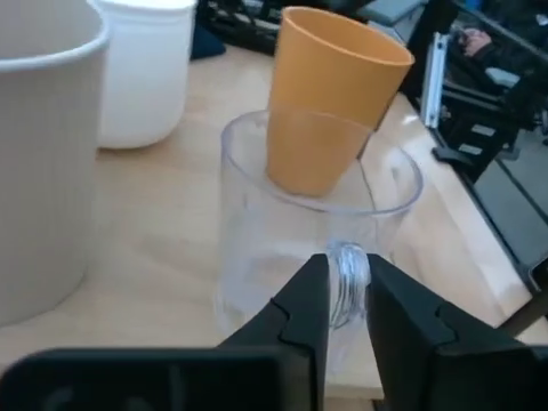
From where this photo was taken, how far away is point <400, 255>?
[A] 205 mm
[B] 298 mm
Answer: B
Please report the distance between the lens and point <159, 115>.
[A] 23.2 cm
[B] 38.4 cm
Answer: A
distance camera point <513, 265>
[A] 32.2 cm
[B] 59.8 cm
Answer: A
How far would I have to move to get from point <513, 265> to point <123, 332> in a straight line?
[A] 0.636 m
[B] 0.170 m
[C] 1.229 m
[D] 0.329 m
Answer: D
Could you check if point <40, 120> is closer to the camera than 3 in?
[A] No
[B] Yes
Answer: A
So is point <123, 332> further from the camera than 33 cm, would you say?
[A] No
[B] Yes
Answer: A
